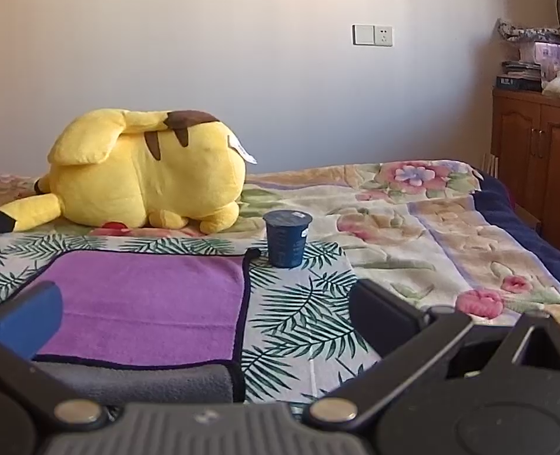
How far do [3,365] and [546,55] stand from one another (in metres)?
1.844

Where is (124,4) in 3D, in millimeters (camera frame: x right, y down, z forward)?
(-617, -909, 1530)

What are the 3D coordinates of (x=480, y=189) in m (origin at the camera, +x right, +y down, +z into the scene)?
(0.480, -0.077, 0.952)

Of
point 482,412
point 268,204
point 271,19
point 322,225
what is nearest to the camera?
point 482,412

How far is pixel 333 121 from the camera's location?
173.8 cm

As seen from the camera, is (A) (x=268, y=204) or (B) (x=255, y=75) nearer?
(A) (x=268, y=204)

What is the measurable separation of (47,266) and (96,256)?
0.075 m

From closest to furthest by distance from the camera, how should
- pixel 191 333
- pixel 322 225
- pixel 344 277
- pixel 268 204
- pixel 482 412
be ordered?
pixel 482 412 → pixel 191 333 → pixel 344 277 → pixel 322 225 → pixel 268 204

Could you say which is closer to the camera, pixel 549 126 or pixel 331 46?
pixel 549 126

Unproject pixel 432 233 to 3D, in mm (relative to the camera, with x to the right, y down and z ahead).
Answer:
(277, 16, 758)

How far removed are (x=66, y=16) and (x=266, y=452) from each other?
1.951m

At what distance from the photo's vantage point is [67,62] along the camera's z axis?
159.5 centimetres

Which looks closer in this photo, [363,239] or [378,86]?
[363,239]

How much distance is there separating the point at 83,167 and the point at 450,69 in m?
1.559

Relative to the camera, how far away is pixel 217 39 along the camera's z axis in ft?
5.272

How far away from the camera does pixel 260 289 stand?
21.05 inches

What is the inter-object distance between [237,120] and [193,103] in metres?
0.193

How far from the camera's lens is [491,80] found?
66.52 inches

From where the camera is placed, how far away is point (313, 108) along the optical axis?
5.633ft

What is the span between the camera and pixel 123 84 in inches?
64.82

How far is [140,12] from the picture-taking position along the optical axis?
5.074 feet

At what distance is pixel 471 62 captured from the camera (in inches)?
65.46

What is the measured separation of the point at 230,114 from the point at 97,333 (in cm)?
141.9
